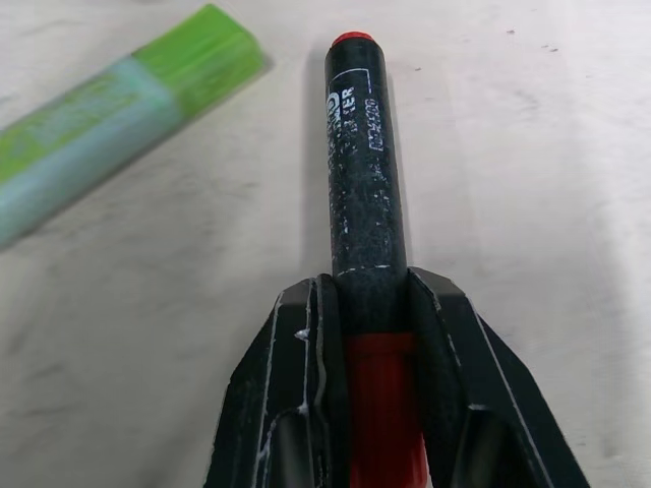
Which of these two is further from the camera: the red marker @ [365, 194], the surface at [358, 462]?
red marker @ [365, 194]

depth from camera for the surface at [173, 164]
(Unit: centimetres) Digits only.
12

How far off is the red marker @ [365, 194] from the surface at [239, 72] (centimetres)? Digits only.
6

